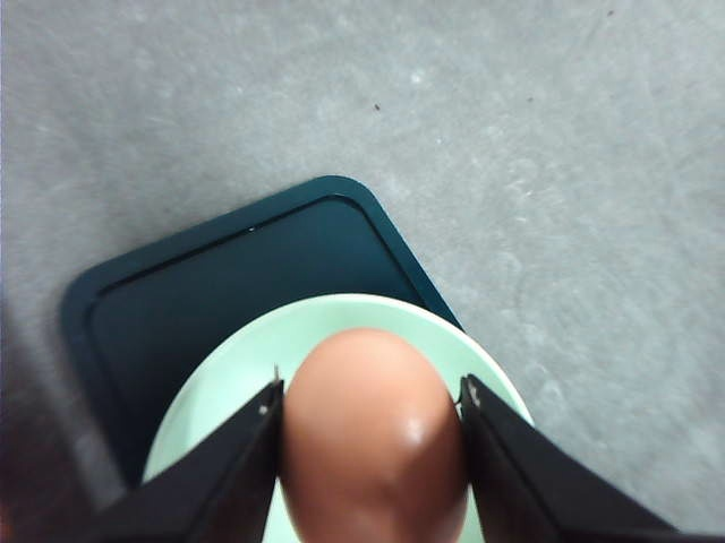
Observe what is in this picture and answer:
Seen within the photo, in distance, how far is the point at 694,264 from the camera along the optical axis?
322 mm

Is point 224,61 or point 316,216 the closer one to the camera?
point 316,216

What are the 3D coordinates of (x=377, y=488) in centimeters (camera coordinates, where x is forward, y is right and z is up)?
(10.0, 0.0, -4.2)

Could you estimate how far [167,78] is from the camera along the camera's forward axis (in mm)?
304

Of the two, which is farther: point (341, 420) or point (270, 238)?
point (270, 238)

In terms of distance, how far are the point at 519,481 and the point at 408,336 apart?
0.128 metres

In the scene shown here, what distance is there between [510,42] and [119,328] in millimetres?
318

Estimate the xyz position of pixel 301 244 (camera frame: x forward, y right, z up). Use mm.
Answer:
(271, -40, 14)

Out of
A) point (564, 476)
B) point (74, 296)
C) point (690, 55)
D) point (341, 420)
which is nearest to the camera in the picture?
point (564, 476)

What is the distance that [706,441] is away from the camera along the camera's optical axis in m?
0.273

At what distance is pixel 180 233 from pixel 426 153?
15.2 centimetres

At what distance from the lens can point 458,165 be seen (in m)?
0.318

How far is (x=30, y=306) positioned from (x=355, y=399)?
0.202m

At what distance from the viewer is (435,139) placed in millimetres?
323

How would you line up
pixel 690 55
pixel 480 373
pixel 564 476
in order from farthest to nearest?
pixel 690 55
pixel 480 373
pixel 564 476

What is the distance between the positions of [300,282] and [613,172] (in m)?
0.221

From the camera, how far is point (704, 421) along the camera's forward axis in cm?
27.8

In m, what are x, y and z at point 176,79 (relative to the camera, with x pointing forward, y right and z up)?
(0.305, -0.118, 0.113)

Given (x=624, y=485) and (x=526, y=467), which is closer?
(x=526, y=467)

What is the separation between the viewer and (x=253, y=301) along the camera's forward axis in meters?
0.254

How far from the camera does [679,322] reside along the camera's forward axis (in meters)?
0.302

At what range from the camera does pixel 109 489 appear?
0.210 meters

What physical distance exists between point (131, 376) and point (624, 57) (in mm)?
397
